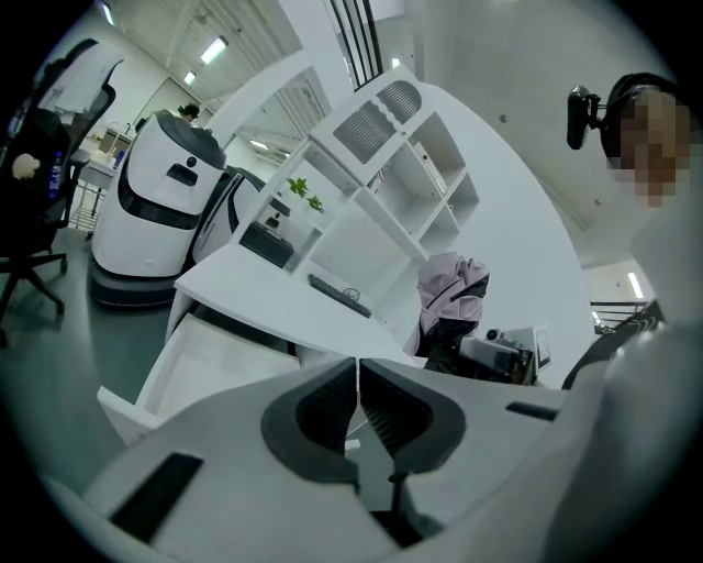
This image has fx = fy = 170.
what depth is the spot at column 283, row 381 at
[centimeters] 7.1 cm
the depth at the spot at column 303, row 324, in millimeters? 455 mm
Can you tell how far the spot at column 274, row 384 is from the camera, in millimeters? 68 mm
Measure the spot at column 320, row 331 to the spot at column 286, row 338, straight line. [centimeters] 13.2 cm
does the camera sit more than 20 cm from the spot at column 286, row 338 yes
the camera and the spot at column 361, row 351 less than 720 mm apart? yes
